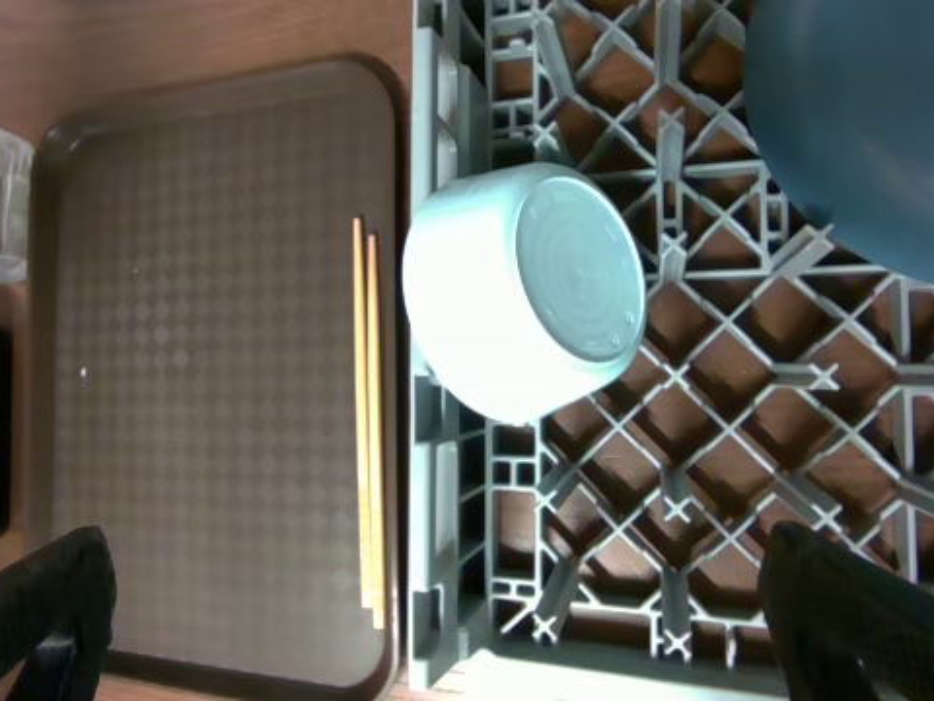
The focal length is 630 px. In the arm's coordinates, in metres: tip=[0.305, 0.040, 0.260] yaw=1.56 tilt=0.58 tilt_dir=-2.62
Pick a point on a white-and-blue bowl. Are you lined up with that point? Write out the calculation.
White-and-blue bowl: pixel (530, 293)
Spot straight below the gripper: (598, 443)
Error right in the image ~ -0.016 m
Error up in the image ~ 0.067 m
Image right, in the arm's axes = (cos(yaw), sin(yaw)) = (cos(1.56), sin(1.56)) = (0.011, 1.000)
Image up, in the arm's axes = (-sin(yaw), cos(yaw)) = (-1.000, 0.011)
Move = error right * image right + error up * image up = -0.016 * (0.011, 1.000) + 0.067 * (-1.000, 0.011) = (-0.067, -0.015) m
Target = tip + move = (0.305, 0.040) + (-0.067, -0.015) = (0.238, 0.025) m
Distance to move = sqrt((-0.067)**2 + (-0.015)**2) = 0.069 m
Lined up (within 0.02 m)? 0.069 >= 0.02, so no
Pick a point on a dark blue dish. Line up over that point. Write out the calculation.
Dark blue dish: pixel (917, 135)
Spot straight below the gripper: (598, 443)
Error right in the image ~ 0.120 m
Error up in the image ~ 0.120 m
Image right, in the arm's axes = (cos(yaw), sin(yaw)) = (cos(1.56), sin(1.56)) = (0.011, 1.000)
Image up, in the arm's axes = (-sin(yaw), cos(yaw)) = (-1.000, 0.011)
Move = error right * image right + error up * image up = 0.120 * (0.011, 1.000) + 0.120 * (-1.000, 0.011) = (-0.119, 0.121) m
Target = tip + move = (0.305, 0.040) + (-0.119, 0.121) = (0.186, 0.161) m
Distance to move = sqrt((-0.119)**2 + 0.121**2) = 0.170 m
Lined up before the move (within 0.02 m)? 0.170 >= 0.02, so no
